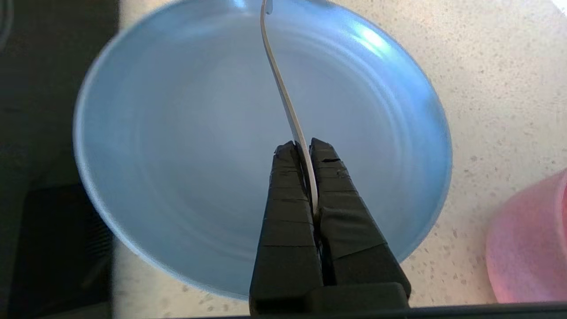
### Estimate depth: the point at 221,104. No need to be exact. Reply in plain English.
The camera is 18 cm from the point at 221,104.

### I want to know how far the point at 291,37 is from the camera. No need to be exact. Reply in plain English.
Its depth is about 21 cm.

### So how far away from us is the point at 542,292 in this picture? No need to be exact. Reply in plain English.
12 cm.

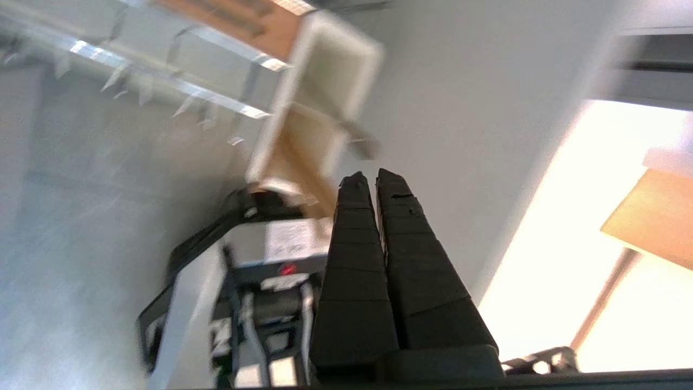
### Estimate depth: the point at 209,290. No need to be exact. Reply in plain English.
The camera is 73 cm from the point at 209,290.

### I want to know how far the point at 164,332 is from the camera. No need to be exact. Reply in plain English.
Its depth is about 74 cm.

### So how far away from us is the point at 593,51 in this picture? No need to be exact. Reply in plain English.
19 cm.

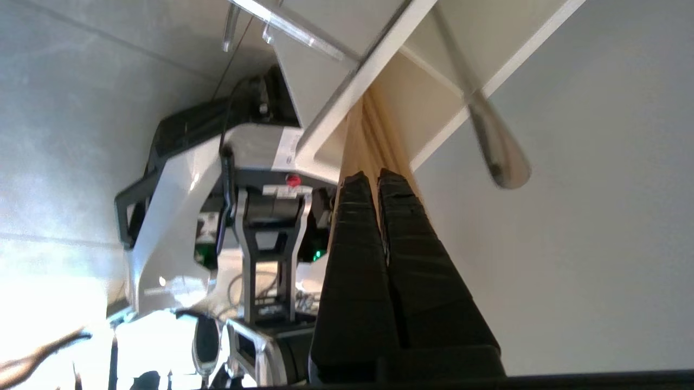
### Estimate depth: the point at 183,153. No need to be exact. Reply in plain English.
The camera is 57 cm from the point at 183,153.

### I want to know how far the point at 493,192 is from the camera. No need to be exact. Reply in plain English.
Its depth is about 20 cm.

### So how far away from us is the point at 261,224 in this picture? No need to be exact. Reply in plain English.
80 cm.

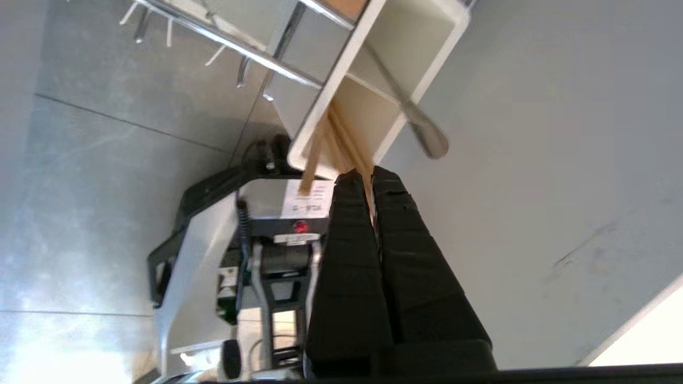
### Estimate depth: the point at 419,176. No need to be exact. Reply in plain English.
The camera is 28 cm from the point at 419,176.

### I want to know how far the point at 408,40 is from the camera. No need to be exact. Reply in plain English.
Its depth is about 27 cm.

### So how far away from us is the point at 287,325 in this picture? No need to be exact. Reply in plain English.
88 cm.

